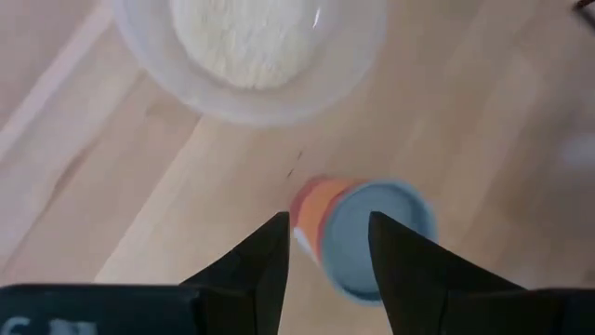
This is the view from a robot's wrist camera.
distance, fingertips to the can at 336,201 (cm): 4.7
